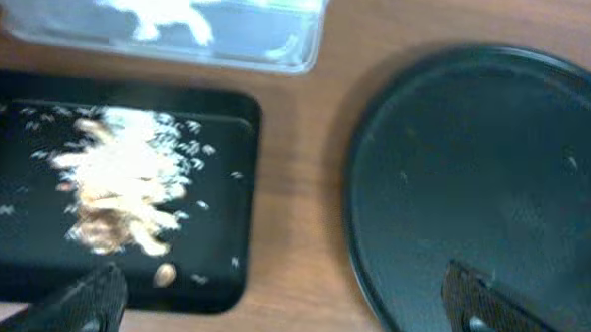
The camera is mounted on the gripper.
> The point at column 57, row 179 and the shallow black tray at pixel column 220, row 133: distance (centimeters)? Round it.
15 cm
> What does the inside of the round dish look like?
It is plain and dark, with a few small pale specks on it.
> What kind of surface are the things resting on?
A brown, wood-look surface
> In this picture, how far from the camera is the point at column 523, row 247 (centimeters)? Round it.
32 cm
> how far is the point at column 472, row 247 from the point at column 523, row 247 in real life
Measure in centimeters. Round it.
5 cm
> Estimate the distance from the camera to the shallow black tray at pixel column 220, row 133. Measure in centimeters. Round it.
32 cm
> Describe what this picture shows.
A blurry view from above shows a black rectangular tray holding pale, crumbly pieces, a dark round dish and part of a clear container on a brown surface, with dark gripper tips at the bottom edge.
